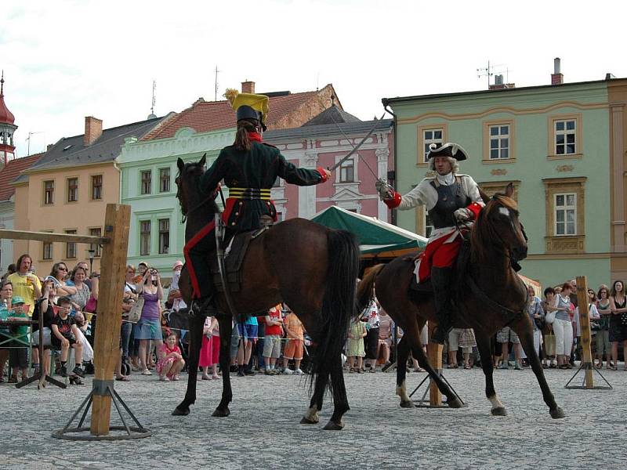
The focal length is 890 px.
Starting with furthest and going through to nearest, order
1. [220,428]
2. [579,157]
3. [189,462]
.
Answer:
[579,157]
[220,428]
[189,462]

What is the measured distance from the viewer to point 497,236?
8.31 metres

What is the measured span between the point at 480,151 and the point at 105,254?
38.3m

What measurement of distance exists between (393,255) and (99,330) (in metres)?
12.2

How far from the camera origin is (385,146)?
45250 mm

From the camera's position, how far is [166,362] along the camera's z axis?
14.8 meters

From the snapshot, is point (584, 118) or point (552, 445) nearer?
point (552, 445)

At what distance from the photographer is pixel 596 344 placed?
22.1 meters

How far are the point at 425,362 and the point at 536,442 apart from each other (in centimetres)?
316

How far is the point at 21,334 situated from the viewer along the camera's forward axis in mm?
13242

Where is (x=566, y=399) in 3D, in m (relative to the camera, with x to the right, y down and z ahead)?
(3.08, 2.01, 10.80)

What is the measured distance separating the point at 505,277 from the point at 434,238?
935mm

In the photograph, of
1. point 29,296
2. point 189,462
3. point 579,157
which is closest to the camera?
point 189,462

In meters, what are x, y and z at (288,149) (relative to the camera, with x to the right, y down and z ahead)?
(-1.34, -4.66, 48.03)

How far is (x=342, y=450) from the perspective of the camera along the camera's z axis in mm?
6012

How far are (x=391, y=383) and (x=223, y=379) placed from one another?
6.40 metres

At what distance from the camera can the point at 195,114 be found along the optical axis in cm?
5612

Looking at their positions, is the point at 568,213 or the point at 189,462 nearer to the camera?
the point at 189,462

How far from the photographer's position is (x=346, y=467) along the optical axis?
5285 mm

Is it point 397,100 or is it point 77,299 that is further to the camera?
point 397,100

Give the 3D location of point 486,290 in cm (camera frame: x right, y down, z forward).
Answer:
(167, 53, 854)

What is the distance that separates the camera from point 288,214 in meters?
47.7

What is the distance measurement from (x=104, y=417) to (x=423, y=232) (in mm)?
36062
